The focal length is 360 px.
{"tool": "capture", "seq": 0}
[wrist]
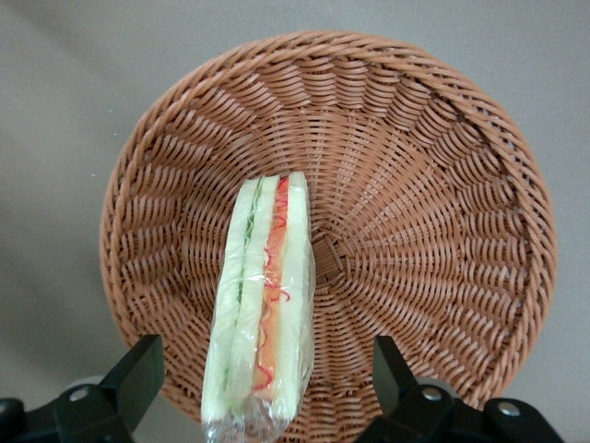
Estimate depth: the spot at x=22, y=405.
The distance from the camera to the spot at x=22, y=405 is 10.8 centimetres.
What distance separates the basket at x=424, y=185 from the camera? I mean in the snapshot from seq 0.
Along the camera's viewing axis, the basket at x=424, y=185 is 25.2 centimetres out.
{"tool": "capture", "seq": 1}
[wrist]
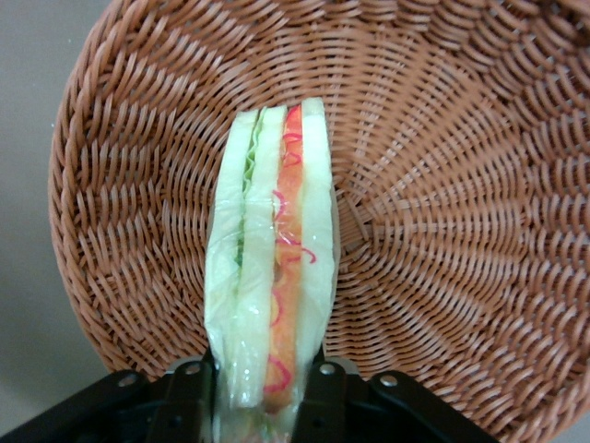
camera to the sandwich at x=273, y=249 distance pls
Seen from the camera, the sandwich at x=273, y=249 lies at a depth of 13.5 centimetres.
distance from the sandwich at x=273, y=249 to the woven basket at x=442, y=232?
The distance from the sandwich at x=273, y=249 to the woven basket at x=442, y=232 is 11.1 centimetres.
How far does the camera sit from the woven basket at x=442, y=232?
In this image, the depth of the woven basket at x=442, y=232 is roughly 20.0 centimetres.
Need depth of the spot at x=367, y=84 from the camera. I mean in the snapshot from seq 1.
From the lens, the spot at x=367, y=84 is about 19.3 centimetres away.
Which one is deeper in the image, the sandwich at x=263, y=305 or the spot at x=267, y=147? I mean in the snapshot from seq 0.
Given the spot at x=267, y=147 and the sandwich at x=263, y=305, the farther one from the lens is the spot at x=267, y=147.
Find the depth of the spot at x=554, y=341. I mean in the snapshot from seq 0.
Measured from the camera, the spot at x=554, y=341 is 28.3 centimetres away.
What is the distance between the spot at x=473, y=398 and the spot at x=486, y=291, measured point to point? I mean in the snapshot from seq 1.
The spot at x=473, y=398 and the spot at x=486, y=291 sit about 6.1 centimetres from each other.
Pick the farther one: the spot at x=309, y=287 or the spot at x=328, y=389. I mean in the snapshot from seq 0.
Between the spot at x=309, y=287 and the spot at x=328, y=389, the one lying at greater depth is the spot at x=328, y=389.
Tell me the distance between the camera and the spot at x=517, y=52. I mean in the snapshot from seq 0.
By my estimate, the spot at x=517, y=52 is 24.1 centimetres from the camera.
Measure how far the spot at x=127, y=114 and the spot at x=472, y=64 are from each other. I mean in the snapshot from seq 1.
As the crow flies, the spot at x=127, y=114 to the spot at x=472, y=64 is 18.1 centimetres.
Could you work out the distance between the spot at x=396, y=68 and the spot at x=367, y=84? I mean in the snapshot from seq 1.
The direct distance between the spot at x=396, y=68 and the spot at x=367, y=84 works out to 1.7 centimetres.
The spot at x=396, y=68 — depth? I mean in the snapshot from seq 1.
The depth at the spot at x=396, y=68 is 18.6 centimetres.
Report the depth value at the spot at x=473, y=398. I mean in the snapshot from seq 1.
The spot at x=473, y=398 is at a depth of 20.2 centimetres.
